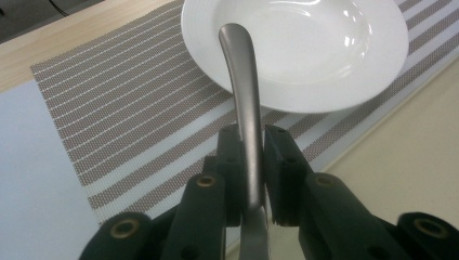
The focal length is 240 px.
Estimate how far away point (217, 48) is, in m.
0.21
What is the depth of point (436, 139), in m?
0.20
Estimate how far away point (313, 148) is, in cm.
20.0
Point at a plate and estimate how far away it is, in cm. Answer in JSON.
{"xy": [330, 43], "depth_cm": 24.2}
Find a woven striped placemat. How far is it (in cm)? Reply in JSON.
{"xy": [141, 111], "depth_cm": 21.6}
